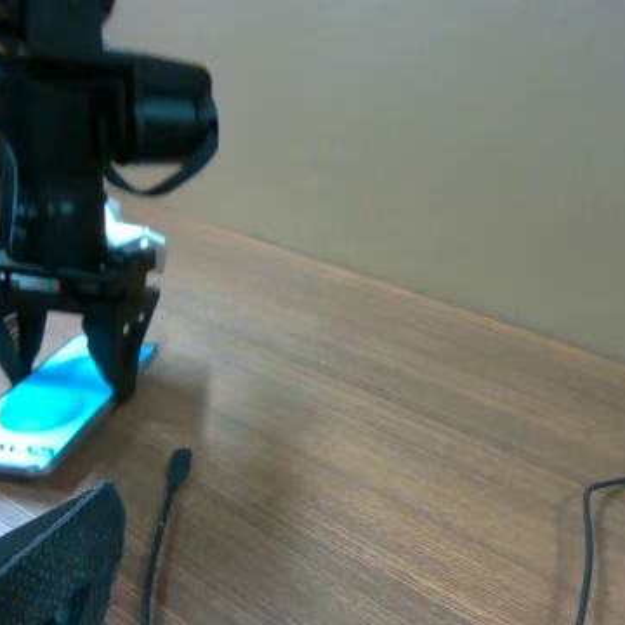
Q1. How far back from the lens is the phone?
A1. About 13.5 inches from the camera.

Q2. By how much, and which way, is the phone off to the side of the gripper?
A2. My estimate is 8.9 inches left.

